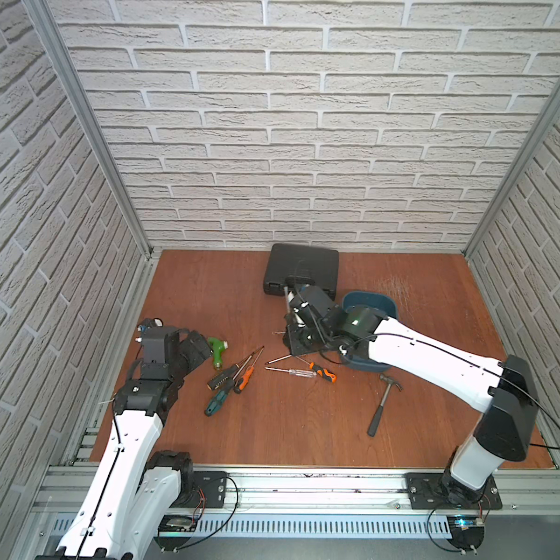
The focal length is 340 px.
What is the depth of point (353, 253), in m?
1.232
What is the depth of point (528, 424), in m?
0.474
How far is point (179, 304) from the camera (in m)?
1.091
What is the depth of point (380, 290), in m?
1.124
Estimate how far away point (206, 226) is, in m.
1.188
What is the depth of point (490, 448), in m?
0.489
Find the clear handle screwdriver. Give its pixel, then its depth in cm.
(310, 374), 92.3 cm
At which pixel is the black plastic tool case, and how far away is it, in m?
(284, 261), 1.164 m
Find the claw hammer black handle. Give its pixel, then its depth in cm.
(373, 427), 84.4 cm
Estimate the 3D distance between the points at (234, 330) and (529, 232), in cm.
89.8
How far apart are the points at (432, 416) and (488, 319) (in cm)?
39.1
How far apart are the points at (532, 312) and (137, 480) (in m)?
1.027
